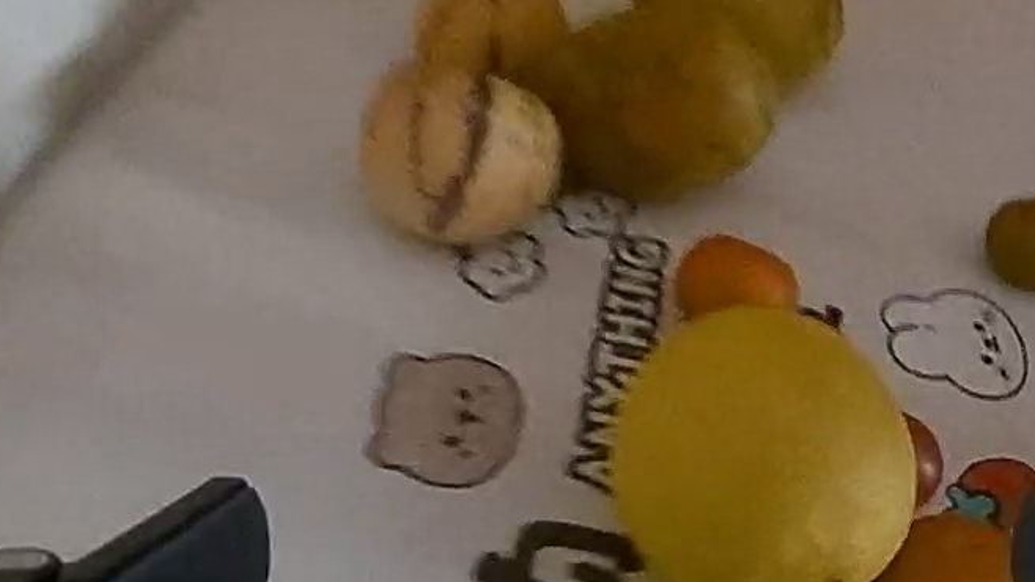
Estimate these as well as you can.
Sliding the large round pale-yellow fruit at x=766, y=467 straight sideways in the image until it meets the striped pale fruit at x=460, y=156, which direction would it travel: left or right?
left
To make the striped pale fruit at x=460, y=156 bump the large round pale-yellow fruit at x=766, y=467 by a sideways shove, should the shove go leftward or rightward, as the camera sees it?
rightward
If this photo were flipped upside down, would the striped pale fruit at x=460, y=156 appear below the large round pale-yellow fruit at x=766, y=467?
yes
